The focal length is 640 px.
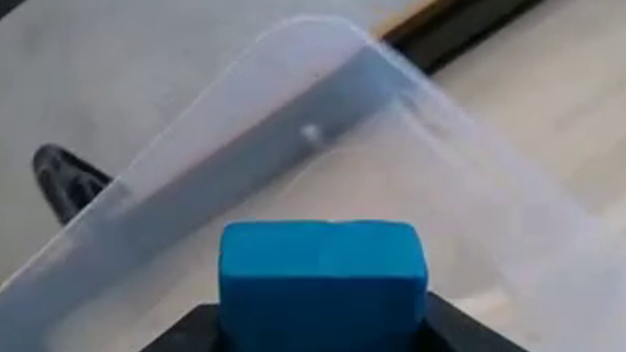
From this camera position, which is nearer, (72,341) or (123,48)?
(72,341)

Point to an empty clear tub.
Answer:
(323,194)

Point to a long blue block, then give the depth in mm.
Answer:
[321, 349], 90 mm

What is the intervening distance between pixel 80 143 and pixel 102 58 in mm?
209

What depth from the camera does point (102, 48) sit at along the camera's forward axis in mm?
1428

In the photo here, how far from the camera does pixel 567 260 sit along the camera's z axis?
24.2 cm

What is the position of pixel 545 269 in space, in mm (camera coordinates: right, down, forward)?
(83, 34, 242)

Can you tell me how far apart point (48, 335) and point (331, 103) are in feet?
0.51

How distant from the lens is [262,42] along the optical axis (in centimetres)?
20.8

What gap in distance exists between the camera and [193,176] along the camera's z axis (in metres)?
0.25

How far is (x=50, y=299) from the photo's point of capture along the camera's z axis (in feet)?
0.84

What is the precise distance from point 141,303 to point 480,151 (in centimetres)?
15.3

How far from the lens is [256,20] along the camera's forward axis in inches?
53.28

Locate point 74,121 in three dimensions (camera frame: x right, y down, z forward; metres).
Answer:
(-0.529, -0.121, 1.373)

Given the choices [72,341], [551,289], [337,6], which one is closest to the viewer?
[551,289]

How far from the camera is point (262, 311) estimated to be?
8.7 cm

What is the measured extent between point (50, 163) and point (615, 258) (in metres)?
0.23

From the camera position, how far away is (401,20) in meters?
0.27

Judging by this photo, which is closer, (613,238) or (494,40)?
(613,238)
